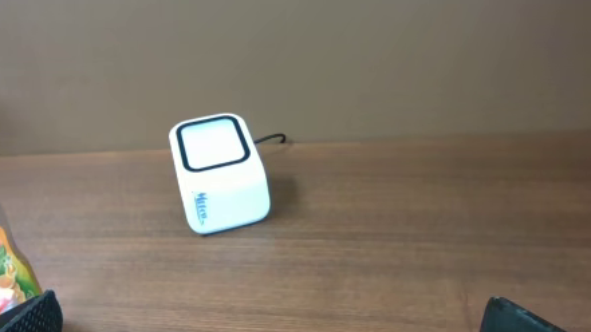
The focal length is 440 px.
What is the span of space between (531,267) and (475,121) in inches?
10.91

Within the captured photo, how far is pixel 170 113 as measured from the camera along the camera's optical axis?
2.107 feet

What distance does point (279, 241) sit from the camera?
43.1 centimetres

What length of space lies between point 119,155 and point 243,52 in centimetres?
25.5

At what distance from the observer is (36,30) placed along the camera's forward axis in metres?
0.60

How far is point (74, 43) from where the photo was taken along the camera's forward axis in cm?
60.2

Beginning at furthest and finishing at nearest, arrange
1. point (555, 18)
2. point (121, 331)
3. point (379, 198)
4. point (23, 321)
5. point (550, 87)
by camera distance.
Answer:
point (550, 87) > point (555, 18) > point (379, 198) > point (121, 331) > point (23, 321)

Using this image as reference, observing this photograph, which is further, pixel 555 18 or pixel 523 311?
pixel 555 18

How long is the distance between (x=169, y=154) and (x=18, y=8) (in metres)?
0.29

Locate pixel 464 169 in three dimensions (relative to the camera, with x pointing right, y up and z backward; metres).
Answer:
(0.198, -0.004, -0.524)

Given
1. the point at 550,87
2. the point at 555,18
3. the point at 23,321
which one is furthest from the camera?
the point at 550,87

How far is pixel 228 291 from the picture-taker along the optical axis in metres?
0.37

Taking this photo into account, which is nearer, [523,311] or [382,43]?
[523,311]

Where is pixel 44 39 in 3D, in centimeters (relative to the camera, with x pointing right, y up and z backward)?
(-36.4, 18.4, -60.4)

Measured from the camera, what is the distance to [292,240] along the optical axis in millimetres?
431

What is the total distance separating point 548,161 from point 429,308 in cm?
29.0

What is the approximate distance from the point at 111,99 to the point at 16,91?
0.520 feet

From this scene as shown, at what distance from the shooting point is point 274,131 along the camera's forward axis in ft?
2.10

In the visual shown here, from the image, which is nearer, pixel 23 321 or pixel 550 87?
pixel 23 321

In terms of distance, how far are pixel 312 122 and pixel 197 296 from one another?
329 mm

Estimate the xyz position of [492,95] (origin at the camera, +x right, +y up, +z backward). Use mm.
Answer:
(257, 93, -582)

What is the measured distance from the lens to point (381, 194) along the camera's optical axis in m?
0.49

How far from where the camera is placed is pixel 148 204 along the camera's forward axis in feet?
1.71
